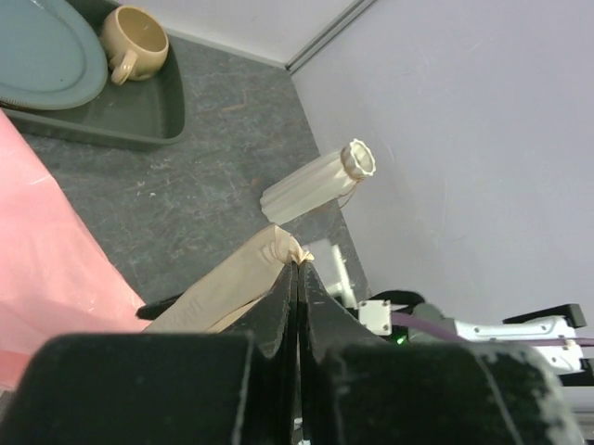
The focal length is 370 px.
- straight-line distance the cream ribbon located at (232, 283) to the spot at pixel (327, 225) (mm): 706
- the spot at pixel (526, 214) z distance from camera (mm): 732
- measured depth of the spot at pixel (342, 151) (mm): 626
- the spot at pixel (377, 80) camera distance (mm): 898
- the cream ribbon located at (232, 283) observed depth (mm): 193
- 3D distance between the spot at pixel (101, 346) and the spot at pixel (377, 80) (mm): 962
